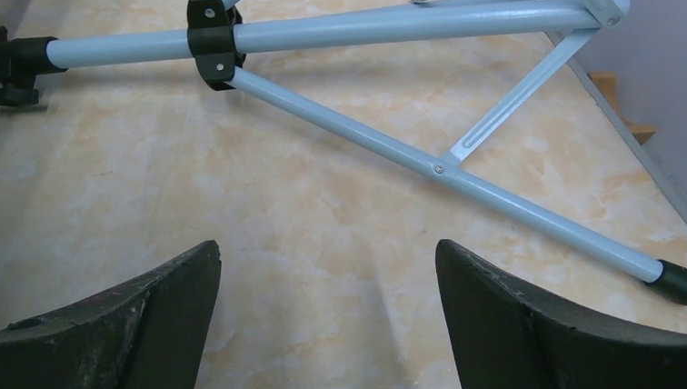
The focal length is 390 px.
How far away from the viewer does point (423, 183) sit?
0.262 m
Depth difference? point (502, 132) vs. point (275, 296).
0.070 m
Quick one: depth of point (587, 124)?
0.294 m
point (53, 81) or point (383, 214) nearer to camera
point (383, 214)
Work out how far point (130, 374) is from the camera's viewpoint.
0.082 m
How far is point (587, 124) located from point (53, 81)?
0.416 m
